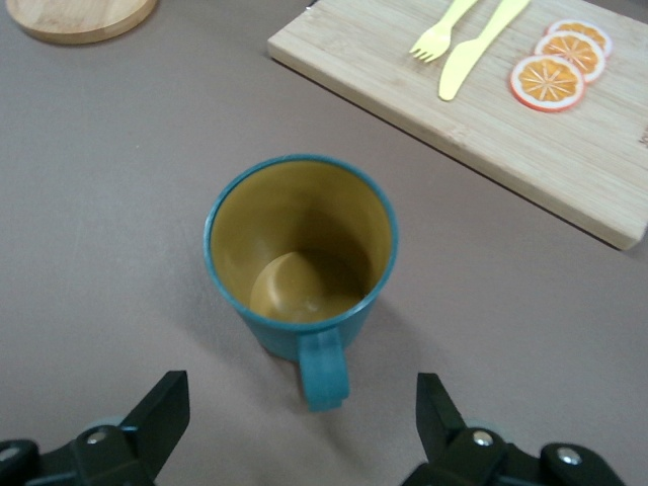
Q1. For this image, determine the depth of the handle at (322, 363).
A1. 0.152 m

Q2. Give me the width of the handle at (322, 363), please.
A2. 0.018 m

Q3. If you measured straight from the cup at (300, 242) to the handle at (322, 363) with a ruler, what would you get?
A3. 0.114 m

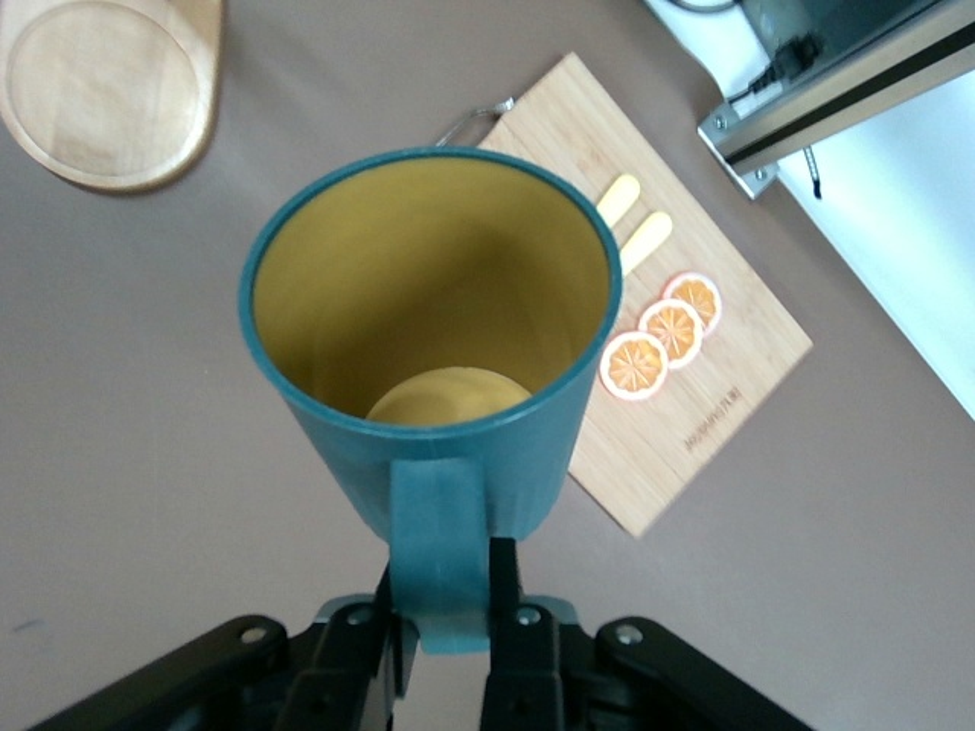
Q4. For this image, determine the depth of the cup.
A4. 0.186 m

Q5. If you measured straight from the handle at (437, 510) to the cup at (431, 293) with a ruler, what would you get?
A5. 0.090 m

